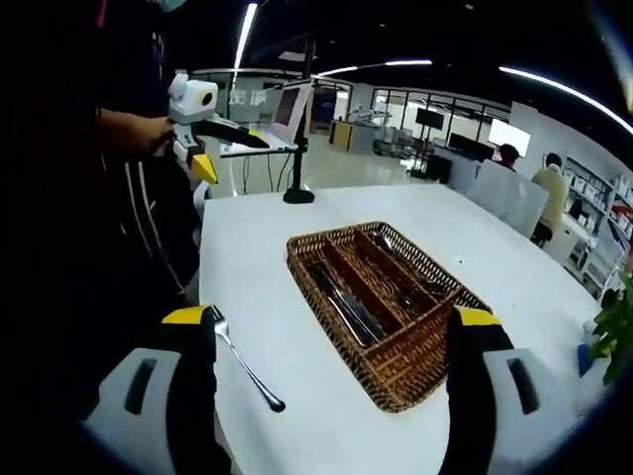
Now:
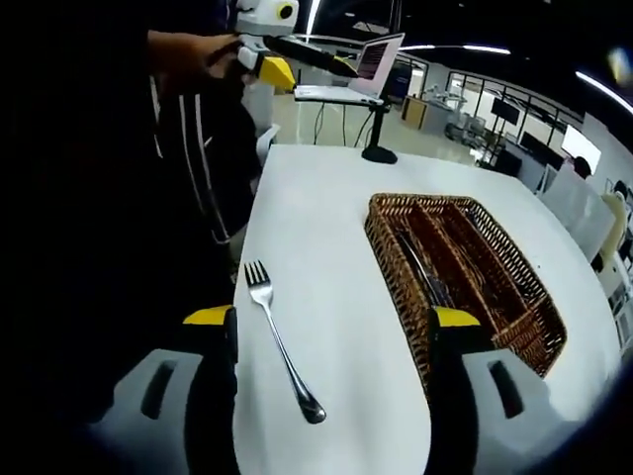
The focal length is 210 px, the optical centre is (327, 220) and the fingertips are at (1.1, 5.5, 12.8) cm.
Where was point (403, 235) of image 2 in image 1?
[319, 265]
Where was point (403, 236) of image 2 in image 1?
[319, 266]
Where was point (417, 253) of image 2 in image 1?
[332, 278]
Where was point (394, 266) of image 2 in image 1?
[309, 292]
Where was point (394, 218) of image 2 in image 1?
[311, 253]
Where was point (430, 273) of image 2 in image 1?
[345, 291]
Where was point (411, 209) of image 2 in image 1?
[325, 243]
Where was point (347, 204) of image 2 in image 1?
[272, 246]
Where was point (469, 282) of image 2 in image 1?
[373, 293]
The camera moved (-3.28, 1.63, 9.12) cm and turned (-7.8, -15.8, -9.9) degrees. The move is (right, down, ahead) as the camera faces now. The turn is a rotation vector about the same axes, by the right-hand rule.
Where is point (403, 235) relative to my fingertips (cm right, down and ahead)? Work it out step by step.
Same point in image 1: (319, 265)
Lens distortion: too large to triangulate
Estimated depth ≈ 31.5 cm
Right of the camera ≈ 11.9 cm
Down from the camera ≈ 2.2 cm
From the fingertips = (right, down, depth) - fingertips = (11.9, 2.2, 31.5) - (1.1, 5.5, 12.8) = (10.8, -3.3, 18.7) cm
Would the fingertips close on that exact spot? no
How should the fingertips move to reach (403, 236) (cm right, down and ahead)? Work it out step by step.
Same point in image 1: (319, 266)
Lens distortion: too large to triangulate
Estimated depth ≈ 31.3 cm
Right of the camera ≈ 11.8 cm
Down from the camera ≈ 2.4 cm
From the fingertips = (right, down, depth) - fingertips = (11.8, 2.4, 31.3) - (1.1, 5.5, 12.8) = (10.7, -3.1, 18.5) cm
Would the fingertips close on that exact spot? no
